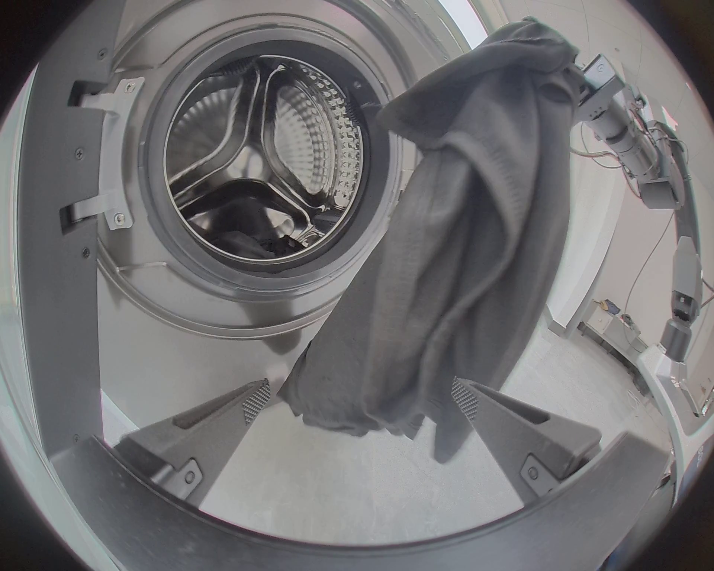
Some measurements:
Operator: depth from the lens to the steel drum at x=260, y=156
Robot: It's roughly 35.4 centimetres from the lens.
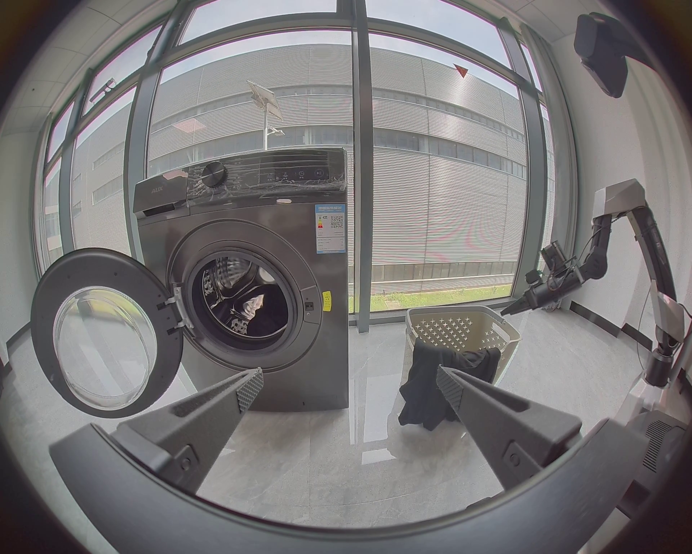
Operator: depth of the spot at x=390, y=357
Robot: It's roughly 89.2 centimetres from the lens.
